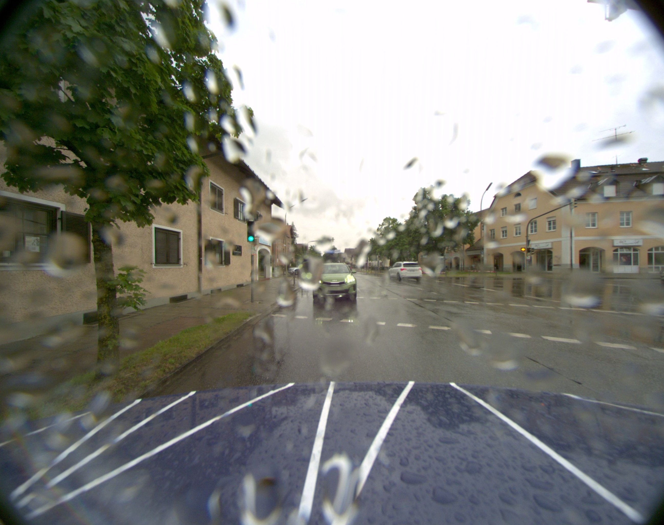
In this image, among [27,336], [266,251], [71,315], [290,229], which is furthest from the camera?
[290,229]

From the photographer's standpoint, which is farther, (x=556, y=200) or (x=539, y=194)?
(x=539, y=194)

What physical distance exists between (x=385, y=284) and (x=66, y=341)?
49.3 feet

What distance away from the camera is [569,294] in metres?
25.0

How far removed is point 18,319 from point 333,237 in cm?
4243

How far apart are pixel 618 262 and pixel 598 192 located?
7640 millimetres

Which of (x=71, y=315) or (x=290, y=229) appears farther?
(x=290, y=229)

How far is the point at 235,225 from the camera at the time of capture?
13443 millimetres

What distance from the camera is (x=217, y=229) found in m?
11.5

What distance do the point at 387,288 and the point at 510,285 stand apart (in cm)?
2836

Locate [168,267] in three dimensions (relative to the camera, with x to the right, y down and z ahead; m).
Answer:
(-5.87, 0.09, 8.29)

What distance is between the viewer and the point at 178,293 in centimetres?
872

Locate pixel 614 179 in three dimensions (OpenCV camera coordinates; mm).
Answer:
(32085, -9775, 26591)

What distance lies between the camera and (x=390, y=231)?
5970 cm

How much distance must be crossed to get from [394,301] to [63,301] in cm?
972

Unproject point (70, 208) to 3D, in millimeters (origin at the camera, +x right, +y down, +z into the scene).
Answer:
(-3419, -739, 3038)

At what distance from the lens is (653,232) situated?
23.9 m

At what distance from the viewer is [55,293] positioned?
499 centimetres

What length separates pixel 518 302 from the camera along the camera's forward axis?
31.0m

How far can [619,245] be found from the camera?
79.6ft

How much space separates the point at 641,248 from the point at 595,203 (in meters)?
6.34

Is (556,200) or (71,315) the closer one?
(71,315)

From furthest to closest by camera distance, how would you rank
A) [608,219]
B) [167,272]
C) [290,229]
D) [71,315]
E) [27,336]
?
[290,229] > [608,219] > [167,272] > [71,315] > [27,336]
